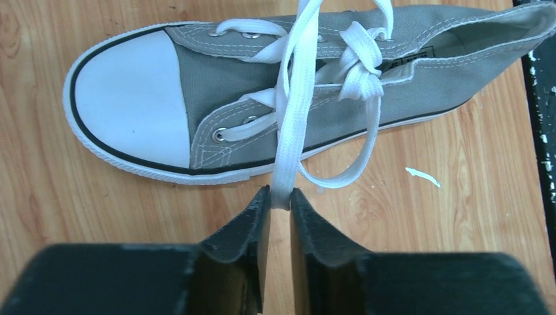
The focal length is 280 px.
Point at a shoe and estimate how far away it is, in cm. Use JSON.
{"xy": [186, 91], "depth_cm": 13.5}
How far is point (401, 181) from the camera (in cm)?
21.1
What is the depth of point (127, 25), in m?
0.172
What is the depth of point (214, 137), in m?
0.141
